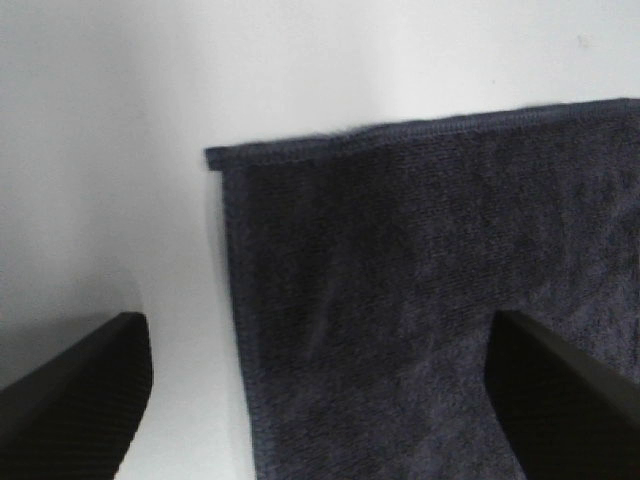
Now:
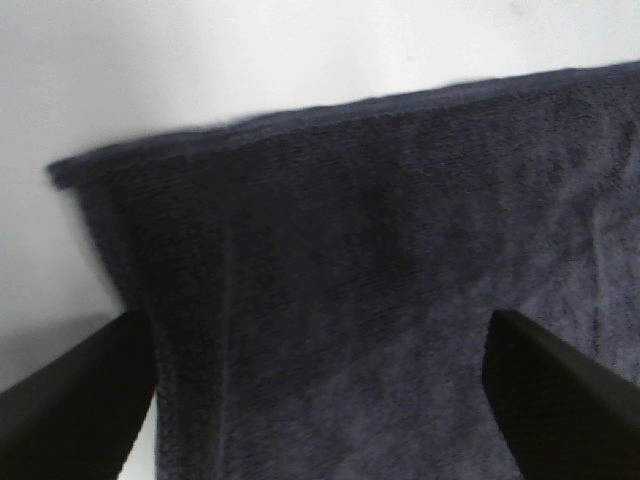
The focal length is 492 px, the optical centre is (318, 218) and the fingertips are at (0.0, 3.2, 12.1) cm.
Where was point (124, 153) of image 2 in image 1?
[268, 152]
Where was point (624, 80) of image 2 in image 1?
out of view
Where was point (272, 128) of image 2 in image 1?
[382, 138]
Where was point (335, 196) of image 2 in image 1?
[428, 201]
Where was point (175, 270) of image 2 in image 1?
[298, 257]
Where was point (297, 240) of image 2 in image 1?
[396, 238]
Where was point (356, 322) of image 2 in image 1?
[439, 316]
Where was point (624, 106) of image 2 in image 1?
out of view
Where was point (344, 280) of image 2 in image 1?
[431, 277]
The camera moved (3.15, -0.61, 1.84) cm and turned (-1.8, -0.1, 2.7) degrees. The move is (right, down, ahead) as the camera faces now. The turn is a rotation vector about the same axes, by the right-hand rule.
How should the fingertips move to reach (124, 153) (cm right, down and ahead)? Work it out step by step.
In image 1: (268, 152)
Lens distortion: small
Corrected for the turn = (268, 152) rotated by (1.8, 0.1, -2.7) degrees = (265, 139)
Disparity in x = 265 − 124 = 141 px
Pixels from centre = 265 − 318 = -53 px
Depth = (focal length × move right − pixels from centre × move ahead) / disparity = (492 × 3.15 − (-53) × 1.84) / 141 = (1549.8 − (-97.52)) / 141 = 1647.32 / 141 = 11.7 cm
Right of the camera = (x − centre x) × depth / focal length = (124 − 318) × 11.7 / 492 = -4.6 cm
Down from the camera = (y − centre y) × depth / focal length = (153 − 218) × 11.7 / 492 = -1.5 cm
From the fingertips = (right, down, depth) − fingertips = (-4.6, -1.5, 11.7) − (0.0, 3.2, 12.1) = (-4.6, -4.7, -0.4) cm
Is that point where the fingertips would close? no
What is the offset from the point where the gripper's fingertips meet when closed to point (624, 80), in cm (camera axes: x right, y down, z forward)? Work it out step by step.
In image 1: out of view, so can't triangulate
Depth by eye ≈ 21.0 cm
Right of the camera ≈ 12.9 cm
Down from the camera ≈ -5.8 cm
From the fingertips = (right, down, depth) − fingertips = (12.9, -5.8, 21.0) − (0.0, 3.2, 12.1) = (12.9, -9.0, 8.9) cm
Is that point where the fingertips would close? no
